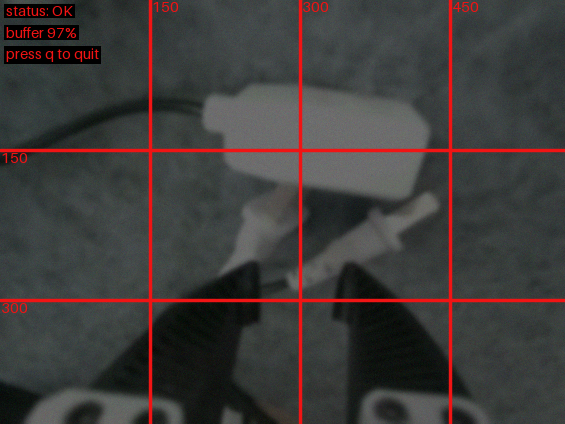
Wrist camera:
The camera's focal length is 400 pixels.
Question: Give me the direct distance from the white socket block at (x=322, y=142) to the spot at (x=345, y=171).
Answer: 1.0 cm

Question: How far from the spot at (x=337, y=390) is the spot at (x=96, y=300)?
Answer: 10.8 cm

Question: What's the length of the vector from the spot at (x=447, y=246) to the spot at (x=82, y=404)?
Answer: 11.8 cm

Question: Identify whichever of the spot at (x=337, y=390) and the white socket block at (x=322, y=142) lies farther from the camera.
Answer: the spot at (x=337, y=390)

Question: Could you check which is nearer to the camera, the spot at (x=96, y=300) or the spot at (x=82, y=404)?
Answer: the spot at (x=82, y=404)

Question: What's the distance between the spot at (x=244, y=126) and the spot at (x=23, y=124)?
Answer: 7.7 cm

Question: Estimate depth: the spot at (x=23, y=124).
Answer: 12.4 cm

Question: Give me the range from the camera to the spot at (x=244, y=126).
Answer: 9.8 cm

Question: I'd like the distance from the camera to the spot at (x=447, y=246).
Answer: 14.0 cm

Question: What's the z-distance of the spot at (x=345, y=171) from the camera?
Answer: 10.0 cm

